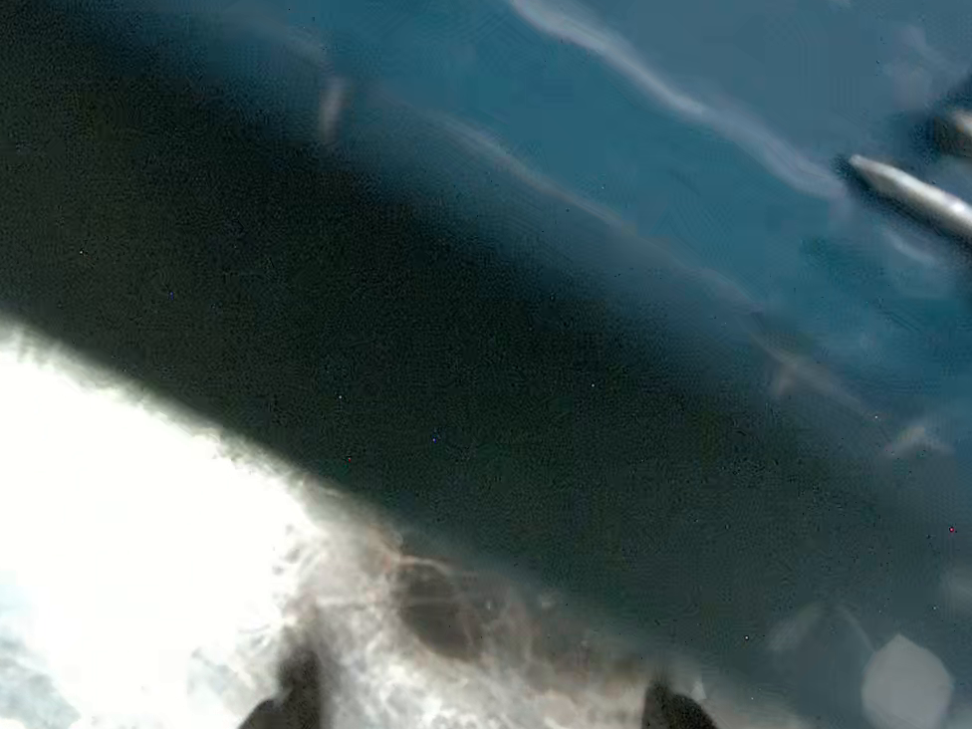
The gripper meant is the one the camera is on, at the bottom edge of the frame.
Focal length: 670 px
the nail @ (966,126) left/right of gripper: right
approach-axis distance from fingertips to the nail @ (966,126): 0.011m
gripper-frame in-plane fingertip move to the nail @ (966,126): right 0.052m and up 0.075m
